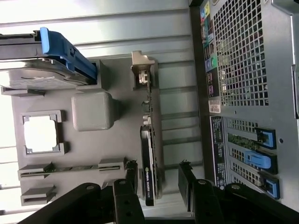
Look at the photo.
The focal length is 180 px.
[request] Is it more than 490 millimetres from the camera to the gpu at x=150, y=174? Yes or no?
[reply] No.
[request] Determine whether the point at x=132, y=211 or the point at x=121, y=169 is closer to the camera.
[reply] The point at x=132, y=211.
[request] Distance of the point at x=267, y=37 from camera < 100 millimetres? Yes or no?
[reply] No.
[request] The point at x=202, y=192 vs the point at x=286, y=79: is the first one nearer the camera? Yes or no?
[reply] Yes.
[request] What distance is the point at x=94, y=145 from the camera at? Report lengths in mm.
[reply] Approx. 279 millimetres.
